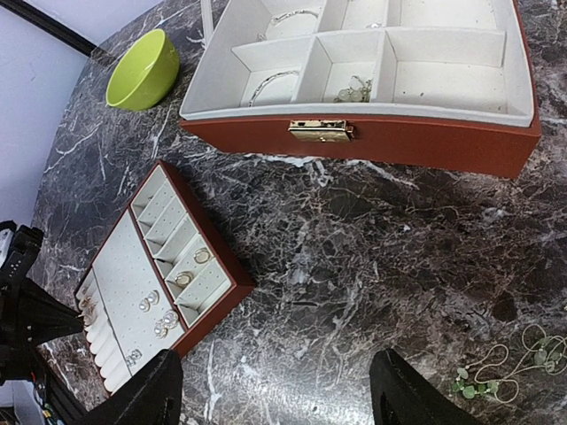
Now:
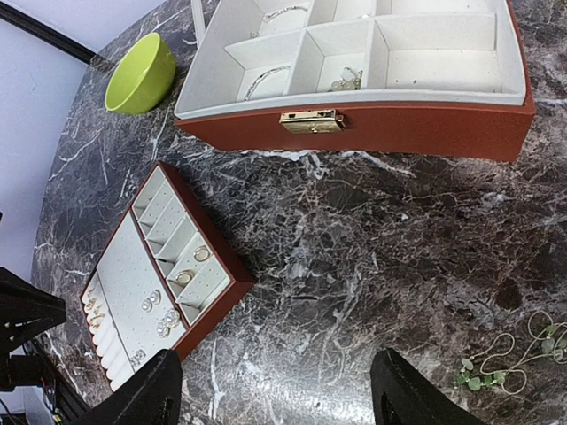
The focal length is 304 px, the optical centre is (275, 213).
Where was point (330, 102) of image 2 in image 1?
[340, 112]
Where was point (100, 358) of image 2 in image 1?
[94, 355]
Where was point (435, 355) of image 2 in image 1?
[431, 363]
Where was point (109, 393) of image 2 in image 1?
[102, 391]
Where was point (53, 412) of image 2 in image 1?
[43, 407]
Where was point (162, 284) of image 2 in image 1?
[161, 285]
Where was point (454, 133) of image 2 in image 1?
[461, 149]
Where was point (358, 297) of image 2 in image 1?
[358, 304]
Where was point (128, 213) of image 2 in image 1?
[127, 211]
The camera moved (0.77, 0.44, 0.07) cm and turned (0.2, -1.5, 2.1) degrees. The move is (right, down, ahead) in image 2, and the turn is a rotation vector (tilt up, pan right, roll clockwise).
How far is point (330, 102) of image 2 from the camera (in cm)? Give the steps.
Match in image 1: (340, 112)
Lens distortion: too large to triangulate
Depth by eye ≈ 15.0 cm
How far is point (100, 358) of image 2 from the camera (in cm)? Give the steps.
Match in image 1: (94, 355)
Lens distortion: too large to triangulate
Depth by eye ≈ 27.3 cm
